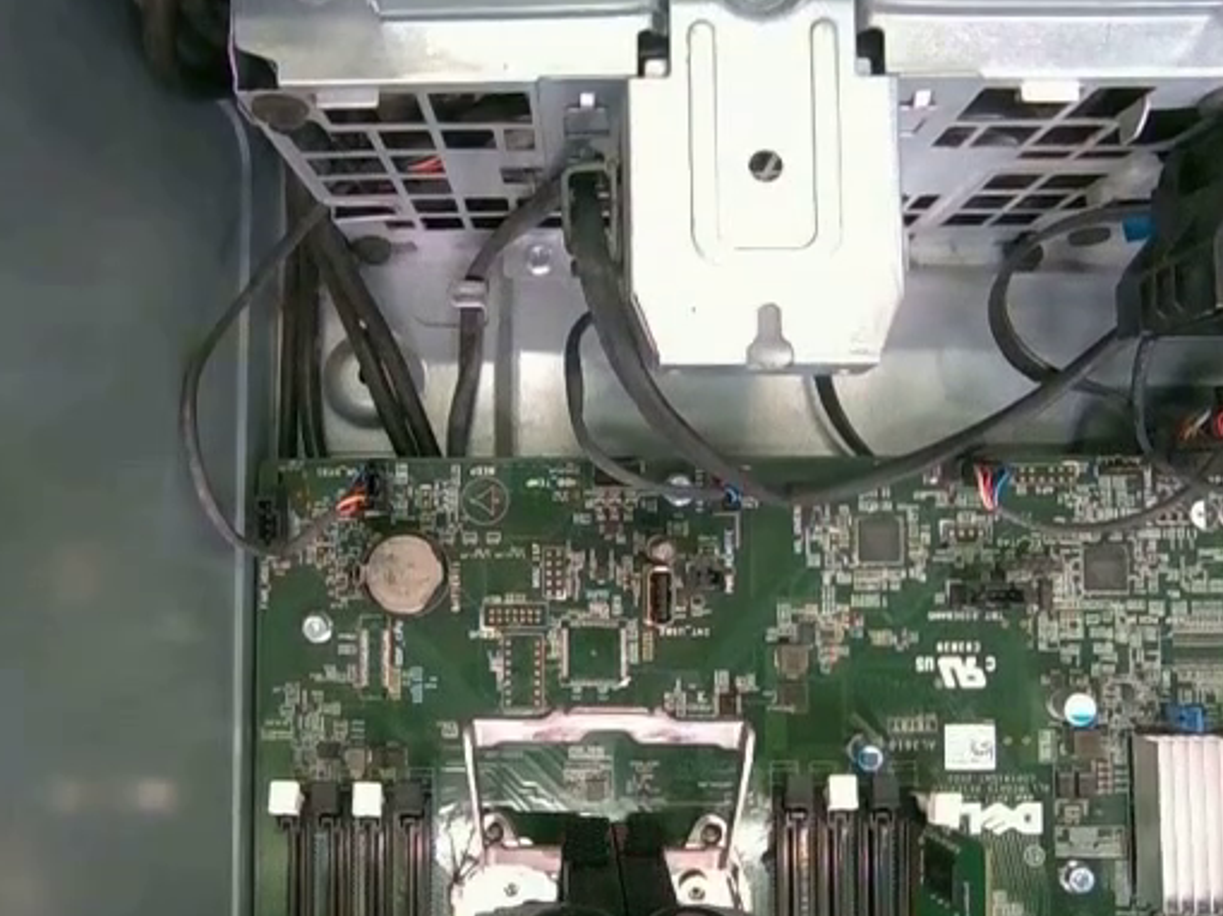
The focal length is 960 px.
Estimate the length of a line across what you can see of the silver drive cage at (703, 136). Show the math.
Real size ≈ 18.9 cm
Edge pixels: (272, 136), (1176, 136)
Apparent size = 1176 − 272 = 904 px
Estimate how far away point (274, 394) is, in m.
0.264
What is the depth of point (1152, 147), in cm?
20.3
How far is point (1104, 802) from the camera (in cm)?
24.1
